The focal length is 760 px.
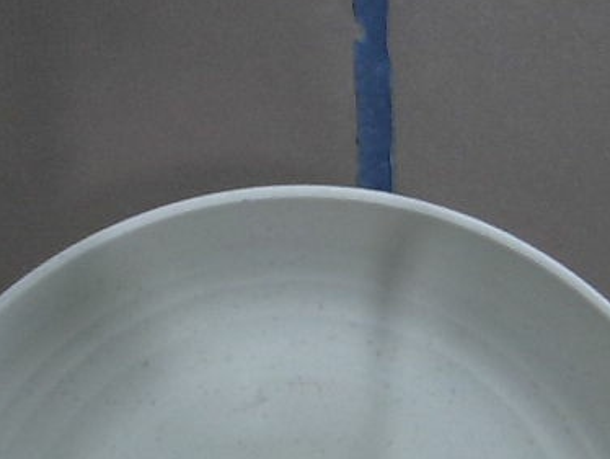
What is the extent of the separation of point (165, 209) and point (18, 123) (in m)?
0.059

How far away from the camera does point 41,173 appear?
0.640 ft

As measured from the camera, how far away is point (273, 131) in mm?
200

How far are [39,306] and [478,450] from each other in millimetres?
109

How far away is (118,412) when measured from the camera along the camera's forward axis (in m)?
0.180

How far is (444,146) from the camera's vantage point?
0.202m

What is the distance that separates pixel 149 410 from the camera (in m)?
0.181

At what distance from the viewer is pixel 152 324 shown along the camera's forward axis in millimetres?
180

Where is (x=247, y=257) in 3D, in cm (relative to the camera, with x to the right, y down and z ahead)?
(-1.4, 0.7, 17.7)

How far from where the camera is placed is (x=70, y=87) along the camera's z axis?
19.9cm

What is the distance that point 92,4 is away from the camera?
204 mm

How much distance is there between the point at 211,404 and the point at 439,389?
0.184ft

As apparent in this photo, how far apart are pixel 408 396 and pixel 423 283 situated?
0.094ft

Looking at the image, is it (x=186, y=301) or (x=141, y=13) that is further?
(x=141, y=13)

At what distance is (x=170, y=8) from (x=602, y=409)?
0.148m

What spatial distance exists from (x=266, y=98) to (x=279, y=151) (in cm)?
1.4

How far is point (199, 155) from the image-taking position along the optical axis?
7.80 inches

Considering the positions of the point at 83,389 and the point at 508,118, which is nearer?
the point at 83,389

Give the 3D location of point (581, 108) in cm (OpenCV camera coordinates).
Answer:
(7.3, -3.2, 20.6)

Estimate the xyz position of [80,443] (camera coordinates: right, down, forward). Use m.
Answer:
(-0.054, 0.051, 0.178)
